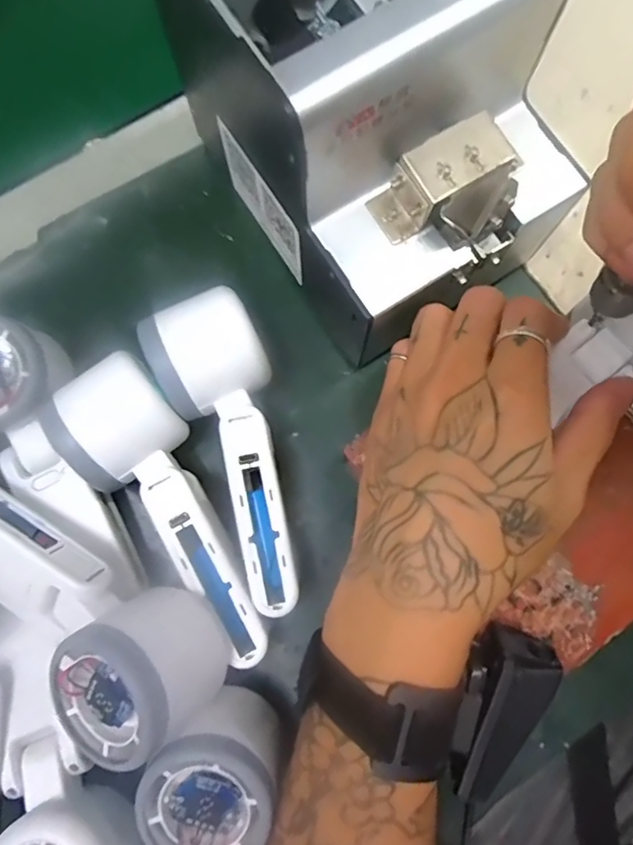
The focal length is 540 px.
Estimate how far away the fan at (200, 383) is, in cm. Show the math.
Endpoints: (161, 309), (293, 610)
True size ≈ 17.0 cm
Apparent size = √((293 − 161)² + (610 − 309)²) = 329 px
Distance from the camera = focal length × true size ÷ apparent size = 540 × 17.0 ÷ 329 = 27.9 cm
